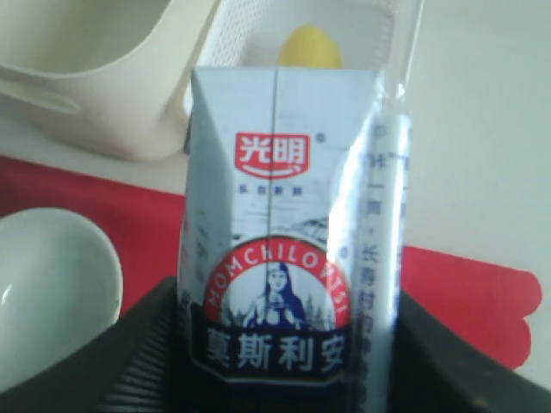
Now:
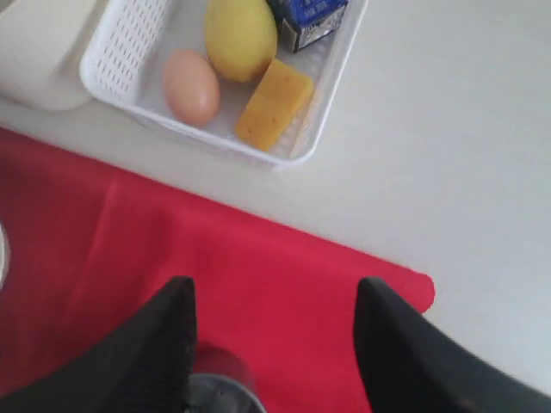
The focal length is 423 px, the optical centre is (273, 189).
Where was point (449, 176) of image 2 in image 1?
[524, 173]
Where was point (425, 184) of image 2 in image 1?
[502, 183]
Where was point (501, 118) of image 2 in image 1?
out of view
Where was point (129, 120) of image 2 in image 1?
hidden
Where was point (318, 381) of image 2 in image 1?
hidden
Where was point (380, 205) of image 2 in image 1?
[462, 208]
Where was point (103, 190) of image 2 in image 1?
hidden
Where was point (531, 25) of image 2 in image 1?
out of view
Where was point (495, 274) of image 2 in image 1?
out of view
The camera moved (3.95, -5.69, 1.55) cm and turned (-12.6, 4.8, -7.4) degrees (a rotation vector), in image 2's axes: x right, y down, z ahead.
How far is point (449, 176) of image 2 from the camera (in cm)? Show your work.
In image 1: (524, 173)
Lens distortion: small
With the camera's turn undone = (524, 173) rotated by (12.6, -4.8, 7.4) degrees = (489, 111)
Parallax in y = 111 - 176 = -65 px
Pixels from centre = 111 - 189 = -78 px
Depth = (focal length * move down - pixels from centre * move ahead) / parallax = (423 * (-5.69) - (-78) * 1.55) / (-65) = (-2406.87 - (-120.9)) / (-65) = -2285.97 / (-65) = 35.2 cm
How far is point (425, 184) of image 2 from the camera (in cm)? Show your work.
In image 1: (502, 183)
Lens distortion: small
With the camera's turn undone = (502, 183) rotated by (12.6, -4.8, 7.4) degrees = (467, 118)
Parallax in y = 118 - 184 = -66 px
Pixels from centre = 118 - 189 = -71 px
Depth = (focal length * move down - pixels from centre * move ahead) / parallax = (423 * (-5.69) - (-71) * 1.55) / (-66) = (-2406.87 - (-110.05)) / (-66) = -2296.82 / (-66) = 34.8 cm
